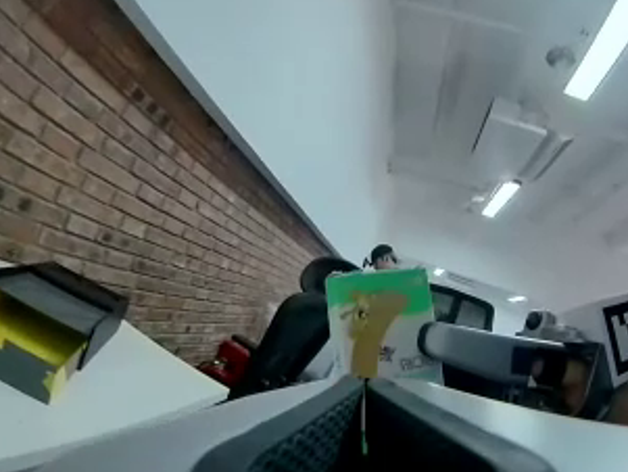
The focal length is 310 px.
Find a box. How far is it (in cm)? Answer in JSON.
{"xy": [376, 312], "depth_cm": 21.8}
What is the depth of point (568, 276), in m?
4.519
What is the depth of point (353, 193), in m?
2.964
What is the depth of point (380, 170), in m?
3.874
